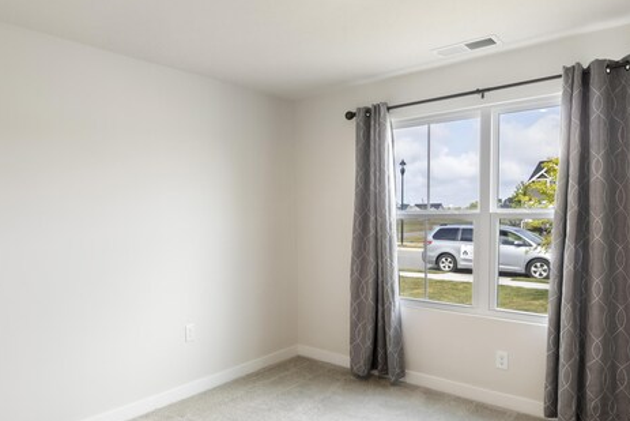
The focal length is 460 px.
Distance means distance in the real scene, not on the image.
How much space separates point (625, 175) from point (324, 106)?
2.26 meters

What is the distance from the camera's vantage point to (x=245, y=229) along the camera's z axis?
12.4 ft

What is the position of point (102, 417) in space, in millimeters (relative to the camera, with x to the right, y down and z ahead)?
(-1307, 1273, 2781)

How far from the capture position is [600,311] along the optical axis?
102 inches

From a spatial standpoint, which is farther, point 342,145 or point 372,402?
point 342,145

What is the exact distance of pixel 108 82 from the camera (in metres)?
2.86

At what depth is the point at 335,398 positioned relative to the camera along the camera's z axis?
3.25m

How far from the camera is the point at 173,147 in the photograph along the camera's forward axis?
10.6ft

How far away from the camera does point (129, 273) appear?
2.97m

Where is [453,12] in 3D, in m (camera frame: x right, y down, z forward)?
(0.72, -1.03, 2.45)

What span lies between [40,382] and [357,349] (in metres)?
2.17

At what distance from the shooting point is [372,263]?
355 centimetres

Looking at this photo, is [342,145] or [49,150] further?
[342,145]

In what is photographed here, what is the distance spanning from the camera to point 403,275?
365 cm

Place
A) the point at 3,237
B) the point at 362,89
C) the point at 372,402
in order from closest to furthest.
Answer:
the point at 3,237 < the point at 372,402 < the point at 362,89

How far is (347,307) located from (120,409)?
187cm

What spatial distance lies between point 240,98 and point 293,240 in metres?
1.34

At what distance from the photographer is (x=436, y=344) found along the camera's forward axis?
341 cm

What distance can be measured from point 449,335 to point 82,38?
3086 mm

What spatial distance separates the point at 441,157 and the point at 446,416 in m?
1.78

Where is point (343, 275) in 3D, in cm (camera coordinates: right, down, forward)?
(24, 55, 391)

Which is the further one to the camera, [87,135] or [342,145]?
[342,145]

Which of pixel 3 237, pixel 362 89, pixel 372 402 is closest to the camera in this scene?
pixel 3 237
